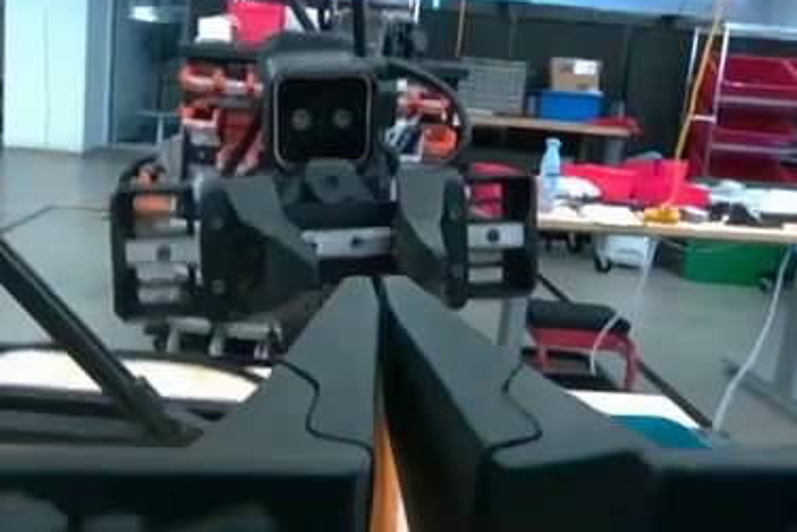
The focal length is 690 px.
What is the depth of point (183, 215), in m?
0.29
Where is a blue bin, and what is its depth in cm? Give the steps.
Location: (567, 107)
Endpoints: (539, 107), (600, 107)
Size in the image = 600 - 539 = 61 px
Actual size ≈ 35.5 cm
Depth = focal length · actual size / size in the image = 690 · 35.5 / 61 = 401.6 cm
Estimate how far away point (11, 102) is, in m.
5.22
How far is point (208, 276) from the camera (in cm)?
27.0
